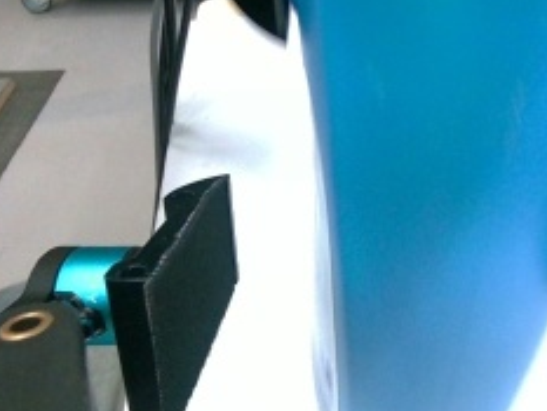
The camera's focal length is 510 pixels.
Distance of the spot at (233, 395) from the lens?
Roughly 259 millimetres.
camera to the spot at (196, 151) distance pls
Roughly 431 millimetres.
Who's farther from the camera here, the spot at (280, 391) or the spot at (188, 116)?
The spot at (188, 116).
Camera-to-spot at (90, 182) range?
Roughly 1644 millimetres.
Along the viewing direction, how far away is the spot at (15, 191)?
Roughly 1565 millimetres.
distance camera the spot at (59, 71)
Roughly 2121 millimetres.
